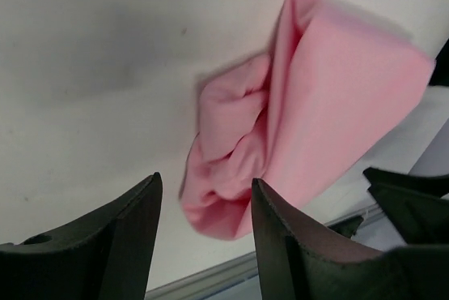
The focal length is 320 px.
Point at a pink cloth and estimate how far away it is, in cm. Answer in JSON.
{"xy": [292, 117], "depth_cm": 23.6}
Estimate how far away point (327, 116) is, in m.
0.251
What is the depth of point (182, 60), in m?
0.203
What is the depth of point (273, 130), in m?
0.244
